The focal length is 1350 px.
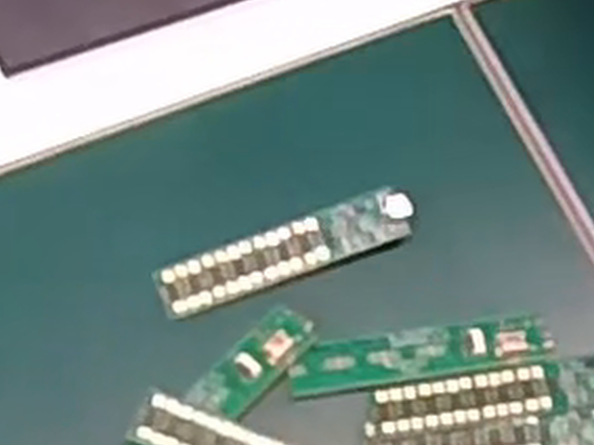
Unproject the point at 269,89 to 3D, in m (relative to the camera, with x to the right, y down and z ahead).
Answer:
(-0.009, -0.046, 0.462)

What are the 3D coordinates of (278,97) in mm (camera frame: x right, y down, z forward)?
(-6, -43, 460)

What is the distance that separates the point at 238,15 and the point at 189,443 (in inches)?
6.01

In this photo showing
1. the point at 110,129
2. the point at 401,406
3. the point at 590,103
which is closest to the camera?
the point at 401,406

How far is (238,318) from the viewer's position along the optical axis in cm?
42.0

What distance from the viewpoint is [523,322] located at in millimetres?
420

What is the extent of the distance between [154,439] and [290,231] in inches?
3.12

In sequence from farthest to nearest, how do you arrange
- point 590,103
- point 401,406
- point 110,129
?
point 590,103
point 110,129
point 401,406

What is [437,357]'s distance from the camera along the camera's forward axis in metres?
0.415

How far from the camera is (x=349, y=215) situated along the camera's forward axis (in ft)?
1.407

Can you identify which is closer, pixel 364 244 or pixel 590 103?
pixel 364 244

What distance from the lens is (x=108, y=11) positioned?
18.20 inches

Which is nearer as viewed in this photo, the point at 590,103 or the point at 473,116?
the point at 473,116

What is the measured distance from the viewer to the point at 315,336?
41.7cm

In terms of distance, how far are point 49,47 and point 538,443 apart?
0.678 ft

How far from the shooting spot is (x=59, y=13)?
0.460 m

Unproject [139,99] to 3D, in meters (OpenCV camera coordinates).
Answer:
(-0.053, -0.042, 0.456)

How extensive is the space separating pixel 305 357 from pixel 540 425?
0.242 ft

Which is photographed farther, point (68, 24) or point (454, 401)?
point (68, 24)

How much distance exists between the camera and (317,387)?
411 mm

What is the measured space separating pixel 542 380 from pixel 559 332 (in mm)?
18

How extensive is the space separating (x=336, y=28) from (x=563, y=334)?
132 millimetres

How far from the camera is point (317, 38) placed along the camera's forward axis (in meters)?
0.467
